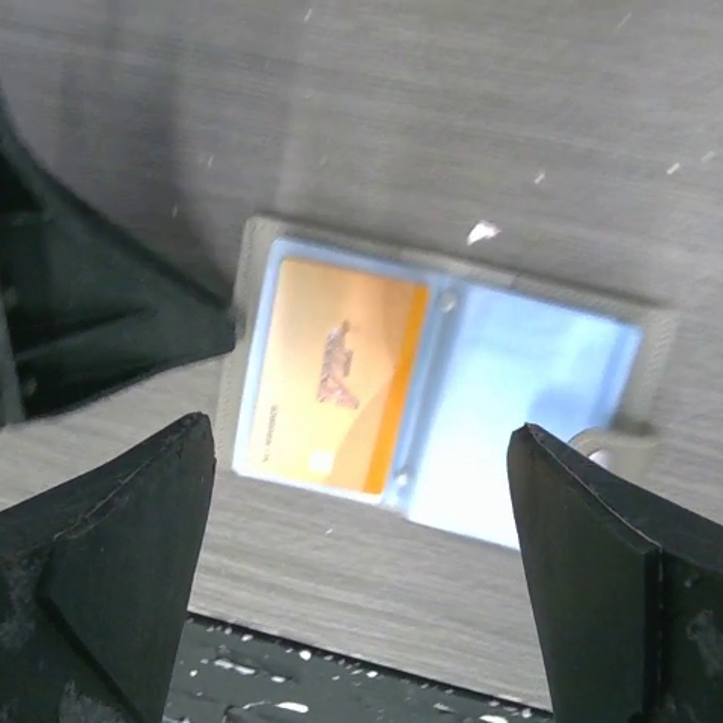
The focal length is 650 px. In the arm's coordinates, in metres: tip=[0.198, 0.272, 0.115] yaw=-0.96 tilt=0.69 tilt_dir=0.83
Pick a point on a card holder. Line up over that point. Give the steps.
Card holder: at (410, 350)
Going straight down, the gripper lands at: (408, 356)
Error right in the image ~ 0.000 m
Error up in the image ~ 0.002 m
Image right, in the arm's axes = (cos(yaw), sin(yaw)) = (cos(-0.96), sin(-0.96)) = (0.574, -0.819)
Image up, in the arm's axes = (-sin(yaw), cos(yaw)) = (0.819, 0.574)
Move = error right * image right + error up * image up = 0.000 * (0.574, -0.819) + 0.002 * (0.819, 0.574) = (0.002, 0.001) m
Target = tip + move = (0.198, 0.272) + (0.002, 0.001) = (0.200, 0.273) m
Length of the move = sqrt(0.002**2 + 0.001**2) = 0.002 m
Lined up to begin with (within 0.02 m)? 0.002 < 0.02, so yes
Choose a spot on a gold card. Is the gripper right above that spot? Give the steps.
Gold card: at (348, 315)
Going straight down, the gripper lands at: (408, 356)
Error right in the image ~ -0.023 m
Error up in the image ~ 0.015 m
Image right, in the arm's axes = (cos(yaw), sin(yaw)) = (cos(-0.96), sin(-0.96)) = (0.574, -0.819)
Image up, in the arm's axes = (-sin(yaw), cos(yaw)) = (0.819, 0.574)
Move = error right * image right + error up * image up = -0.023 * (0.574, -0.819) + 0.015 * (0.819, 0.574) = (-0.001, 0.027) m
Target = tip + move = (0.198, 0.272) + (-0.001, 0.027) = (0.197, 0.299) m
Length of the move = sqrt((-0.001)**2 + 0.027**2) = 0.027 m
Lined up (within 0.02 m)? 0.027 >= 0.02, so no
